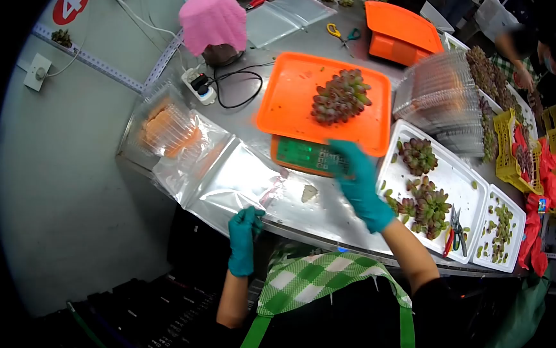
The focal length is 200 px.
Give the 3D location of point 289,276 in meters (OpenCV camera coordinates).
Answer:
(0.013, 0.140, 0.243)

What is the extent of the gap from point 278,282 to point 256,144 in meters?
0.386

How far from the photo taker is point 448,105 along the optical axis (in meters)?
0.301

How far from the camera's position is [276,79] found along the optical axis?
1.429 ft

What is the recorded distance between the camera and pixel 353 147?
0.925ft

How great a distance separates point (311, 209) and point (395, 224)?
255 mm

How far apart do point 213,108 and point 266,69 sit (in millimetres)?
219

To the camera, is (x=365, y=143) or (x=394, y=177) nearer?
(x=365, y=143)

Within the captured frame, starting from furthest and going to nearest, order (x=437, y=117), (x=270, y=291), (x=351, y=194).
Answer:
(x=437, y=117)
(x=351, y=194)
(x=270, y=291)

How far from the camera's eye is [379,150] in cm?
39.6

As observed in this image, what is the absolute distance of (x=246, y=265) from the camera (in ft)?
1.192

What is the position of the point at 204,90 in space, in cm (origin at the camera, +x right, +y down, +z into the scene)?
(-23.3, -25.8, 54.2)

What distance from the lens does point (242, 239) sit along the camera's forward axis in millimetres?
374

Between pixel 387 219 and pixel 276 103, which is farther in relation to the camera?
pixel 276 103

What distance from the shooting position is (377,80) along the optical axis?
41.3 centimetres

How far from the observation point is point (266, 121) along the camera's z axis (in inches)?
16.70

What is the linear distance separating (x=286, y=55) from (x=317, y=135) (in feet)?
0.747

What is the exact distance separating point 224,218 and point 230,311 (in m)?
0.249

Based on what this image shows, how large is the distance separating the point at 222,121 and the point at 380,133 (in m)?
0.441

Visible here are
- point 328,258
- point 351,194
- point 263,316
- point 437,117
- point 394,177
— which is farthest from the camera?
point 394,177

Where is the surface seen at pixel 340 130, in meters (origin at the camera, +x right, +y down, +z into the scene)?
(0.135, -0.095, 0.408)

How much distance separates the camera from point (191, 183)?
51.8cm

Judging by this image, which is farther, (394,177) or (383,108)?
(394,177)
